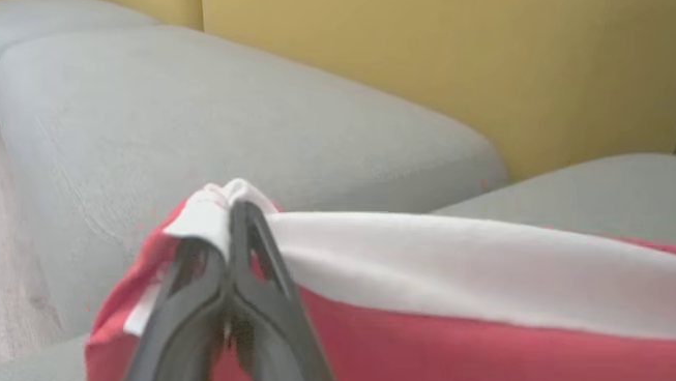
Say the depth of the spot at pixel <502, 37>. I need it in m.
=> 0.745 m
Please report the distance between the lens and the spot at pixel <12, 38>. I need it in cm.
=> 122.4 cm
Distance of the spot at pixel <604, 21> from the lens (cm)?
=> 67.1 cm
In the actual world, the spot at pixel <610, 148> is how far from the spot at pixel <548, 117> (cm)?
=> 9.3 cm
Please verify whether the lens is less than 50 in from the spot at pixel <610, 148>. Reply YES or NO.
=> YES
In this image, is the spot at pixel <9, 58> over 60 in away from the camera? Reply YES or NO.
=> NO
